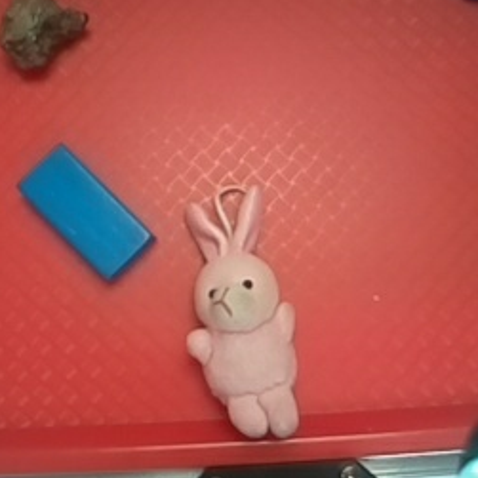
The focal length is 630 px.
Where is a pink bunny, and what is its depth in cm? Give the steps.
Pixel: (246, 341)
Endpoints: (197, 314), (294, 310)
Span in pixels = sqrt((294 - 197)**2 + (314 - 310)**2) = 97 px
True span ~ 4.0 cm
Depth = focal length * true span / span in pixels = 630 * 4.0 / 97 = 26.0 cm
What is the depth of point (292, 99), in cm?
29.2
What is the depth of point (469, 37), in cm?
29.6
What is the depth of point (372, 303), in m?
0.284
